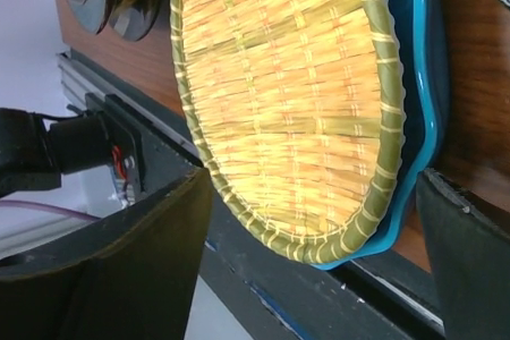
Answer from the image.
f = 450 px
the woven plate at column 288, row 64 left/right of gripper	left
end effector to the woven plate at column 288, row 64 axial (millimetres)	72
